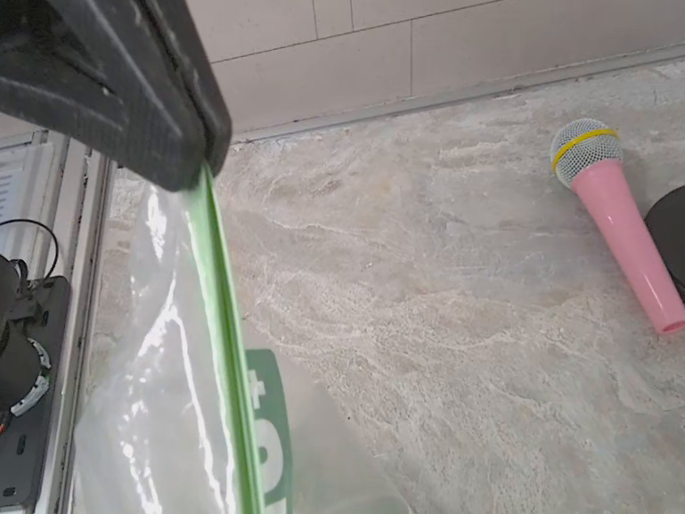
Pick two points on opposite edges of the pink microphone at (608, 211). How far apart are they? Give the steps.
Actual span ≈ 16.6 cm
Edge pixels: (573, 121), (653, 325)
Apparent span = sqrt((653 - 573)^2 + (325 - 121)^2) = 219 px
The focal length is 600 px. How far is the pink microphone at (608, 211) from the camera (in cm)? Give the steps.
Depth = focal length * actual span / apparent span = 600 * 16.6 / 219 = 45.5 cm
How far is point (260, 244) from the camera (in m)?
0.553
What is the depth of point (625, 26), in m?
0.628
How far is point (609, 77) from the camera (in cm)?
57.7
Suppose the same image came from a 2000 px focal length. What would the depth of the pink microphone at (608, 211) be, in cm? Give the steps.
Depth = focal length * actual span / apparent span = 2000 * 16.6 / 219 = 151.6 cm
